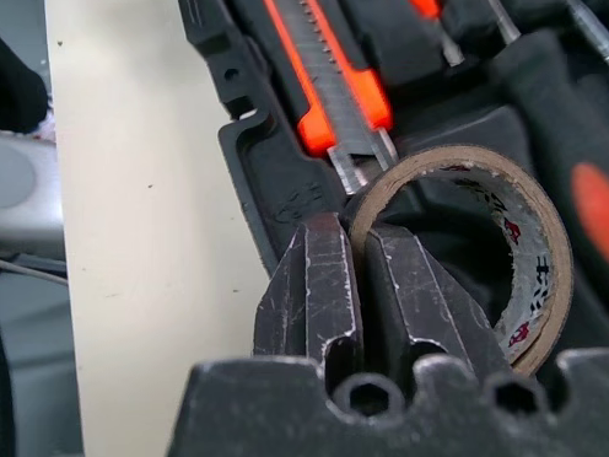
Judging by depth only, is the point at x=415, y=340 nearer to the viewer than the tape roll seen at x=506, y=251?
Yes.

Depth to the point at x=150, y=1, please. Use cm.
Roughly 20.2 centimetres.

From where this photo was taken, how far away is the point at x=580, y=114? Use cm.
Depth: 12.8 centimetres.

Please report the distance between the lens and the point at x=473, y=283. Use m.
Around 0.117 metres.

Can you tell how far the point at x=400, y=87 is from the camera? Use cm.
Around 14.9 centimetres.

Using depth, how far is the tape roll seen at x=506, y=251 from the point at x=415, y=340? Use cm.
Straight line: 6.6 centimetres.

